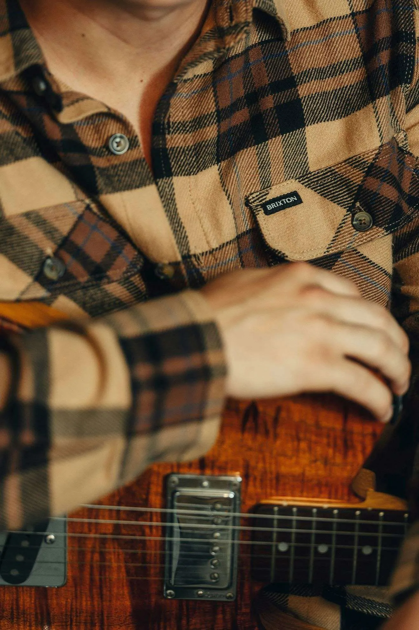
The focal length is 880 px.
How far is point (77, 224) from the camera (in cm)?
67.1
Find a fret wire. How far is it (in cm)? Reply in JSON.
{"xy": [312, 545], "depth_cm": 64.2}
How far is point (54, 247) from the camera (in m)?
0.671
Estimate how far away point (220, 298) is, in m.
0.588
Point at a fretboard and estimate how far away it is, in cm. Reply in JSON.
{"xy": [326, 545], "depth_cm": 64.2}
